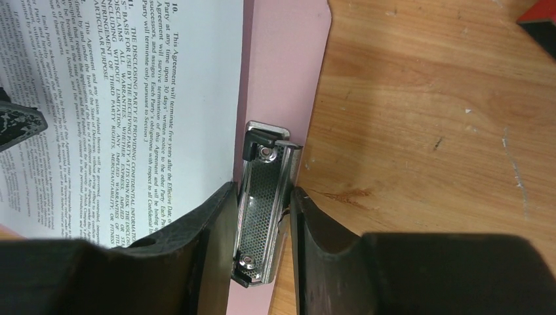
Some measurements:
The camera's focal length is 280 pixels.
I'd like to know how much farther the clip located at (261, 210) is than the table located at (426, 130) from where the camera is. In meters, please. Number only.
0.028
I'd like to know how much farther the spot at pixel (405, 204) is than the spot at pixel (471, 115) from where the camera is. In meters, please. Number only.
0.022
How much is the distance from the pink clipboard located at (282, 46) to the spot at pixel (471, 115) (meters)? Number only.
0.084
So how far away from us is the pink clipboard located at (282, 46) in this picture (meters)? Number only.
0.126
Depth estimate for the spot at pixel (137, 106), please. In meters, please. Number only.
0.158
